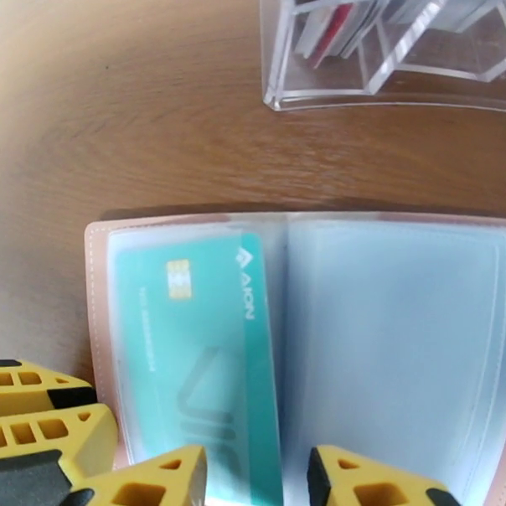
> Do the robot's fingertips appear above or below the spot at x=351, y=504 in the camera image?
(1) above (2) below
(1) above
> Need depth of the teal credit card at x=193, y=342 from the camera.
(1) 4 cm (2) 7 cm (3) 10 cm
(3) 10 cm
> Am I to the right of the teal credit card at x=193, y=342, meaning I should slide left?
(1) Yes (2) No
(1) Yes
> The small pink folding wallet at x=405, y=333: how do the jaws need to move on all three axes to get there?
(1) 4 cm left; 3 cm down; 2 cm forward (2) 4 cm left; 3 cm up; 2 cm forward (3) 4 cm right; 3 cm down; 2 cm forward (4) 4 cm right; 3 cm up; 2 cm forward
(4) 4 cm right; 3 cm up; 2 cm forward
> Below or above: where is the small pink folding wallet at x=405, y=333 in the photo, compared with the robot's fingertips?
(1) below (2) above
(2) above
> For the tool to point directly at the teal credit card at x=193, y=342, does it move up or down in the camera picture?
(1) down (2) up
(2) up
